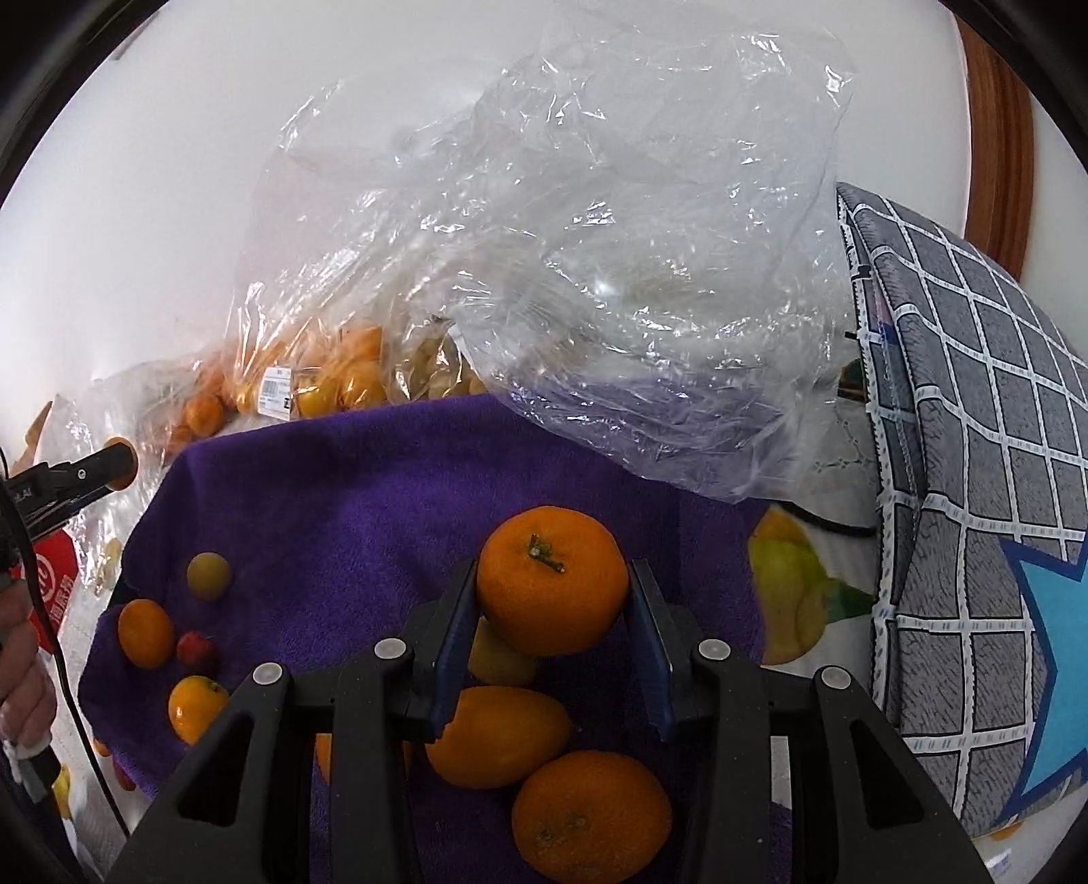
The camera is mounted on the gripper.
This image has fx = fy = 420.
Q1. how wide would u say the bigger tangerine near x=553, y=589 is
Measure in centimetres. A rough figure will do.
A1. 4

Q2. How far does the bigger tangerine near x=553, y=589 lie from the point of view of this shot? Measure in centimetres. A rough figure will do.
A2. 10

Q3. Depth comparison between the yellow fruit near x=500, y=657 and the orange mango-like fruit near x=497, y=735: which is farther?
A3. yellow fruit

